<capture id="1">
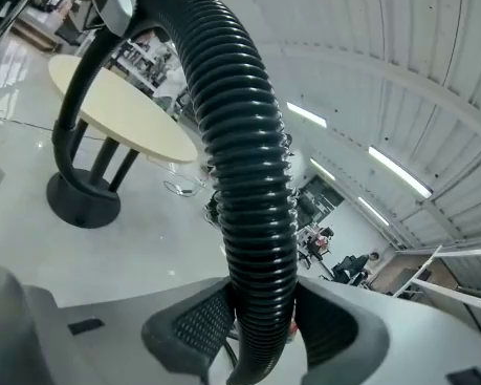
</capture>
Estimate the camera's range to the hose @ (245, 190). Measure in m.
0.08 m.
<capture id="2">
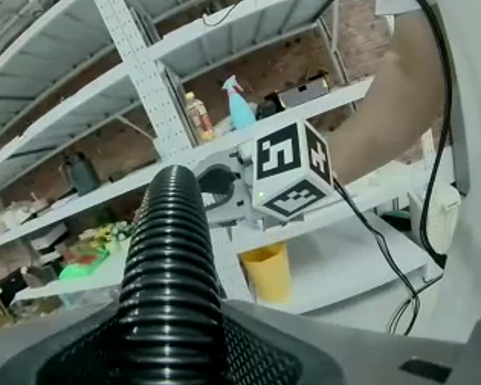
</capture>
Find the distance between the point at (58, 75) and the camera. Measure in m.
1.14 m.
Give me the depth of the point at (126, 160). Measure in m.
1.47 m.
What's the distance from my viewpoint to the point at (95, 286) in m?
0.99 m.
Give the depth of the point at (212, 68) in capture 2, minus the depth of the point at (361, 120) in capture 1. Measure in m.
-0.88 m.
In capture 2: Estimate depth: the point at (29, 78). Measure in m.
0.93 m.
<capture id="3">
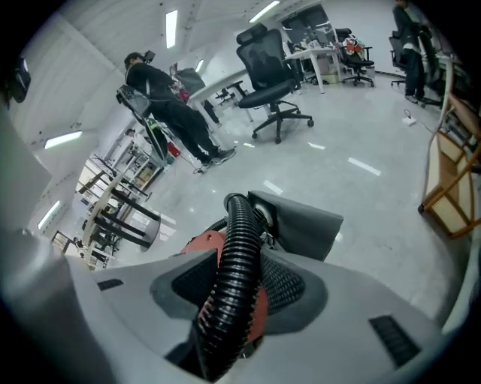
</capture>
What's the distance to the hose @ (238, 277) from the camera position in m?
0.09 m.
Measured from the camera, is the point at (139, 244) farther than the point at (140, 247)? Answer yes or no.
No.
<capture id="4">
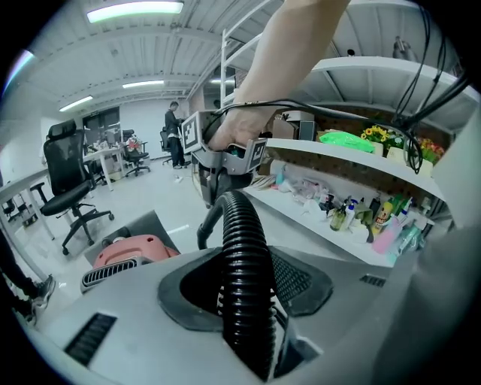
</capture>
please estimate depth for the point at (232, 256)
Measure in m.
0.08 m.
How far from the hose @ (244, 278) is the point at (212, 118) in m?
0.25 m.
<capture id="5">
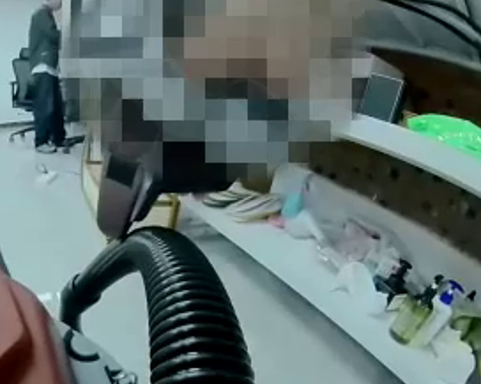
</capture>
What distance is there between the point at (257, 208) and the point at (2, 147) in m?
3.03 m.
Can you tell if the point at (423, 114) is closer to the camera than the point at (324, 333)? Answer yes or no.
No.
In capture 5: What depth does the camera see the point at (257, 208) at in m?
1.02 m.
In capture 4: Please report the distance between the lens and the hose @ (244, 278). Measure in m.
0.07 m.
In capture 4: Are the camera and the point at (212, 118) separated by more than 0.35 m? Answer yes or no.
No.
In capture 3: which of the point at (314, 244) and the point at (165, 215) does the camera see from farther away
The point at (165, 215).
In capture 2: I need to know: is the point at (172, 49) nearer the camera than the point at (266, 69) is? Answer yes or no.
Yes.
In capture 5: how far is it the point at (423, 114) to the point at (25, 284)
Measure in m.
1.58 m.
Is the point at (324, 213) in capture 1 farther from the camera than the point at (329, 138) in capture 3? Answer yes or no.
Yes.
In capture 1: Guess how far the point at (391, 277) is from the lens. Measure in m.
2.73 m.
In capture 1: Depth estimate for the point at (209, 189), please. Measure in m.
2.94 m.
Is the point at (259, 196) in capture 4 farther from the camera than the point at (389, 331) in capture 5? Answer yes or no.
Yes.
